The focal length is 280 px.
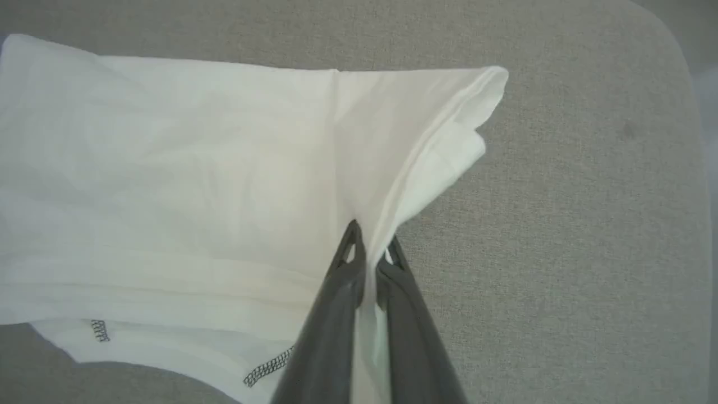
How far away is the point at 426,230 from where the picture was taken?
7.72 inches

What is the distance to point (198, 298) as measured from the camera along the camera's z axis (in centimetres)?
18.2

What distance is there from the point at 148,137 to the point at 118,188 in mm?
41

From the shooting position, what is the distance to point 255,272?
187mm

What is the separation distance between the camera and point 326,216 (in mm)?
189

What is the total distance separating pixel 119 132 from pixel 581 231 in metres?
0.35

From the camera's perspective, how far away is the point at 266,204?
0.19m

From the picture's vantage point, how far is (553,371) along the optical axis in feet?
0.61

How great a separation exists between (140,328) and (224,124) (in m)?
0.15

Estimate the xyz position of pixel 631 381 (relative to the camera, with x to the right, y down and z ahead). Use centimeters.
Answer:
(19.8, 13.0, 18.9)

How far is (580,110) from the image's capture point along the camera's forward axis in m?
0.23

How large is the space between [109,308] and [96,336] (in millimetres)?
23

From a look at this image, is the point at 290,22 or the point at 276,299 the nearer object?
the point at 276,299

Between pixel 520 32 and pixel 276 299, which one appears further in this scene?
pixel 520 32

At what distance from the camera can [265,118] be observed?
0.663 ft

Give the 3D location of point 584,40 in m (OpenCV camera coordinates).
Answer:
(0.208, -0.148, 0.245)

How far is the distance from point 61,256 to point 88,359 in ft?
0.23

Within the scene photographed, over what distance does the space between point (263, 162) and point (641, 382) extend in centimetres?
31.7

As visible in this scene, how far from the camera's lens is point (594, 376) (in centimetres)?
18.7

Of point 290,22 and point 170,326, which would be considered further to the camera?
point 290,22

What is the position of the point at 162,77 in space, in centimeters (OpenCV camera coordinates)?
(-14.7, -9.3, 20.3)
